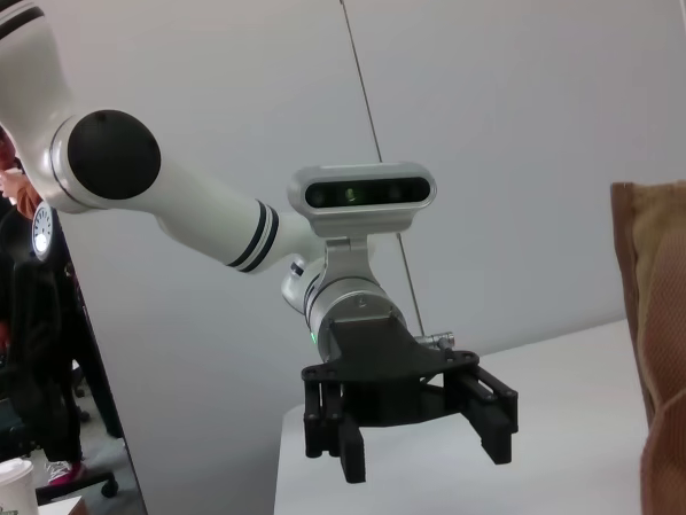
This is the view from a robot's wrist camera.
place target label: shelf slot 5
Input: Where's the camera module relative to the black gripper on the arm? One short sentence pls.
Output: The camera module is mounted above the black gripper.
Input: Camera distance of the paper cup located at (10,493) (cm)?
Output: 86.2 centimeters from the camera.
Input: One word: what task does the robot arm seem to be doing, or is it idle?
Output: Idle
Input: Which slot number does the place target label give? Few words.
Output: Shelf slot 5
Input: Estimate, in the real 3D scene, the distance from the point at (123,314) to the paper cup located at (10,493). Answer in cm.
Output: Looks like 26.5 centimeters.
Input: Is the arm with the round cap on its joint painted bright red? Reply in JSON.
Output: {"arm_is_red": false, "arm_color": "white"}
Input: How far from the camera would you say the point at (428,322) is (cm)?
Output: I'd say 87.3 centimeters.
